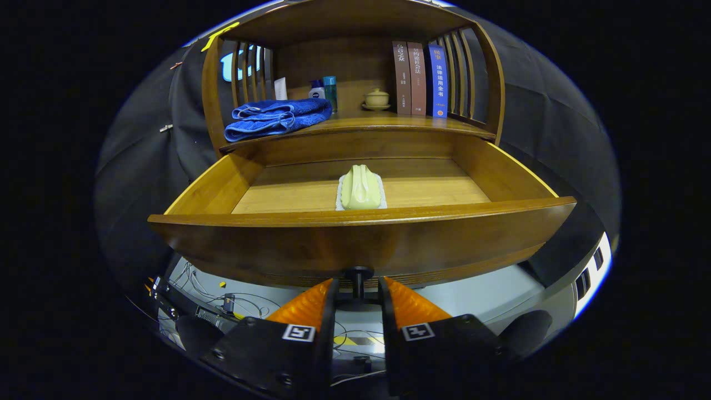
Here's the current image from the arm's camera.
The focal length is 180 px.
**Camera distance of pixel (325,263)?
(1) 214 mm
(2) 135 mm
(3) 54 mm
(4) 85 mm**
(2)

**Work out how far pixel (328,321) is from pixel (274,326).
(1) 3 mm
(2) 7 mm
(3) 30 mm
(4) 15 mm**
(3)

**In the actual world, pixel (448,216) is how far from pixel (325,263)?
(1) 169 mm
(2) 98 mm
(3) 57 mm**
(2)

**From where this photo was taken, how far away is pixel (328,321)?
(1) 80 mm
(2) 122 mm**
(1)

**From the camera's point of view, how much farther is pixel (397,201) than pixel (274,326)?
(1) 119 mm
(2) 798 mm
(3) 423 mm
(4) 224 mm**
(4)

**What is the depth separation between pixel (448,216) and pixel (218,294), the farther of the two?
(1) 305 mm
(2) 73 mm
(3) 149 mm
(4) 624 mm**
(4)

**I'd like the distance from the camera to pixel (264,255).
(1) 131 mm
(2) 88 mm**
(1)

